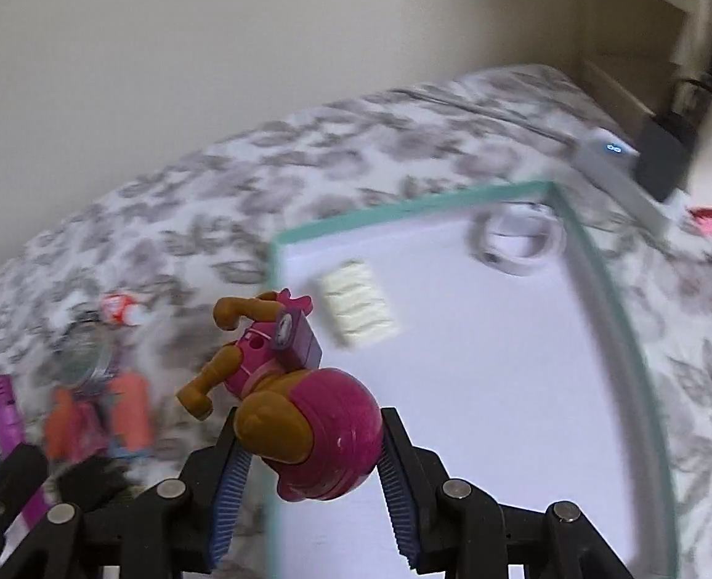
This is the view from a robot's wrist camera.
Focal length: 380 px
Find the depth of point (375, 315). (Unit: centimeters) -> about 22.4 cm
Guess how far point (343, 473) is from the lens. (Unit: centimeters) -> about 8.9 cm
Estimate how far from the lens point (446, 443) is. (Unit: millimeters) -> about 207 mm
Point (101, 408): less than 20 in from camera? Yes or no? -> yes
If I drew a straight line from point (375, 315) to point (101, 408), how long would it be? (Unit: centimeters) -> about 25.1 cm
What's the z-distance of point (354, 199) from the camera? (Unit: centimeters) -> about 33.5 cm
